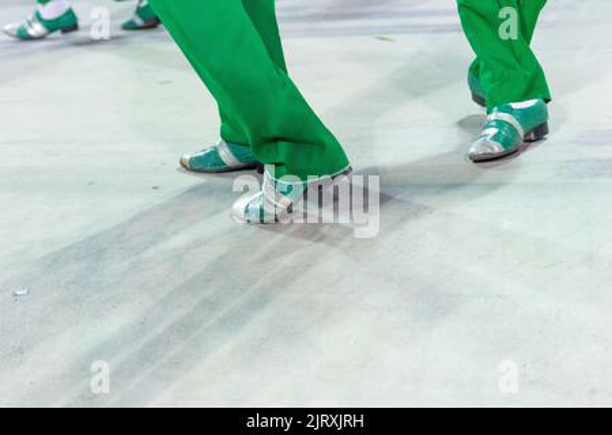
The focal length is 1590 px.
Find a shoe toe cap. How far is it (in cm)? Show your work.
Position in the image: (486, 150)
Edges: (468, 152), (503, 148)
Size in the image = √((503 − 468)² + (152 − 148)²) = 35 px
Physical size ≈ 8.4 cm
Distance from the camera = focal length × physical size ÷ size in the image = 1590 × 8.4 ÷ 35 = 381.6 cm
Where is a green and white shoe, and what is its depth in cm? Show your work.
Position in the image: (278, 199)
Edges: (234, 216), (350, 169)
Size in the image = √((350 − 234)² + (216 − 169)²) = 125 px
Physical size ≈ 28.0 cm
Distance from the camera = focal length × physical size ÷ size in the image = 1590 × 28.0 ÷ 125 = 356.2 cm
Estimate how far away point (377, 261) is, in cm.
332.4
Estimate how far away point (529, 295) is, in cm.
312.5
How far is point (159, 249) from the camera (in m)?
3.489
